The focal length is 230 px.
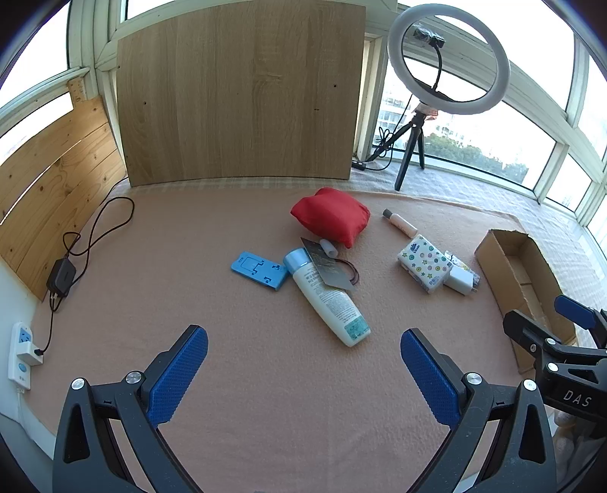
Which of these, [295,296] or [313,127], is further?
[313,127]

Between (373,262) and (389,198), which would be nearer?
(373,262)

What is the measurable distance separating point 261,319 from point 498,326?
14.36 inches

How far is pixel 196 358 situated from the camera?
9.3 cm

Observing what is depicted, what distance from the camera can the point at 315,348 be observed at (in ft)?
0.83

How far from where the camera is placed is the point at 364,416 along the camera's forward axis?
0.20 metres

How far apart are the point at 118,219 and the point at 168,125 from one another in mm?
229

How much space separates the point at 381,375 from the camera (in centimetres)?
23.2

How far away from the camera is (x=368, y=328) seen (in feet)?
0.84

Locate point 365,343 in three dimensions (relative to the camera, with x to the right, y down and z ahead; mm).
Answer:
(72, 100, 258)

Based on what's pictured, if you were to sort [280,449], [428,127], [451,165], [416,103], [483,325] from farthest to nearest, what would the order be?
1. [451,165]
2. [428,127]
3. [416,103]
4. [483,325]
5. [280,449]

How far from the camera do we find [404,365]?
0.24 m

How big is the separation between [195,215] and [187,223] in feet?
0.08

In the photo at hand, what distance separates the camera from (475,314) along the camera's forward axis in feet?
0.93

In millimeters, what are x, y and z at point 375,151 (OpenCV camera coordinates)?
(178, -269, 525)

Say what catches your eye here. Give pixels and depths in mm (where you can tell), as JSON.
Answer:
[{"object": "dark card", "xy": [327, 267], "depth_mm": 302}, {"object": "hair tie", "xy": [353, 272]}, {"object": "pink-covered desk", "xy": [235, 379], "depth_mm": 222}]

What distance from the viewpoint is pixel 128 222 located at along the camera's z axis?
0.37 meters

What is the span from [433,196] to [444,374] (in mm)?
524
